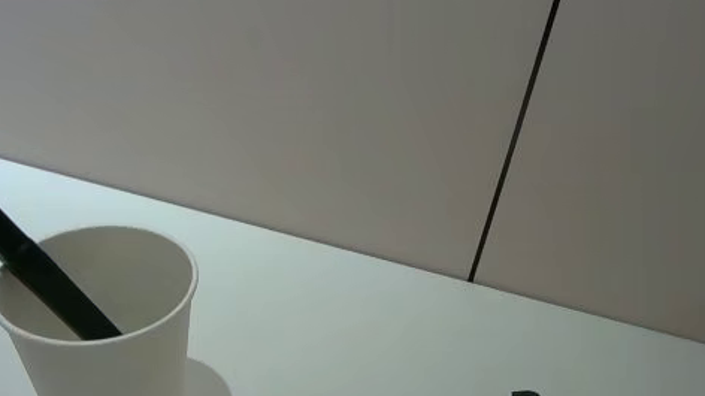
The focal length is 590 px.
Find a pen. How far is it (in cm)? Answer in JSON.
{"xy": [44, 277], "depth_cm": 27.6}
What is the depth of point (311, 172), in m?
0.484
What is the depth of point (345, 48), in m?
0.419
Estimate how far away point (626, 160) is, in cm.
41.3
